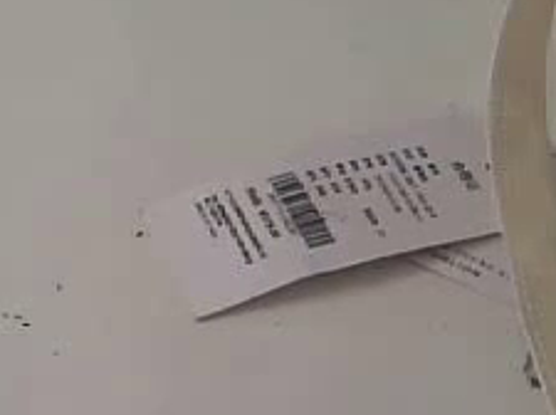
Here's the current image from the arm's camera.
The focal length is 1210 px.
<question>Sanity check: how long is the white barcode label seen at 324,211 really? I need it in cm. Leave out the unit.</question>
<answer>10.1</answer>
